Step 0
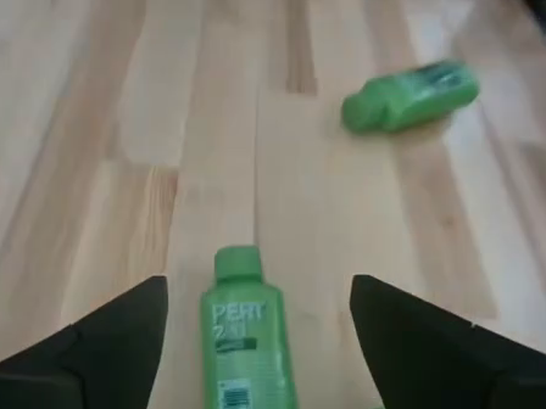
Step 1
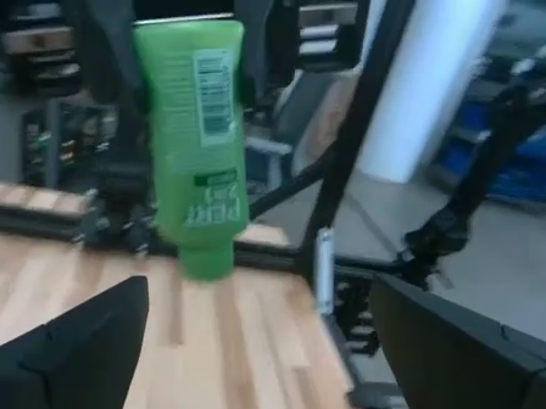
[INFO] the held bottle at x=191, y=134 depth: 14 cm.
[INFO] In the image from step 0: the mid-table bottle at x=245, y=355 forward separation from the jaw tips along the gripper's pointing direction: 3 cm.
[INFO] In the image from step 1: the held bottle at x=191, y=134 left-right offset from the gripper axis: Left 2 cm.
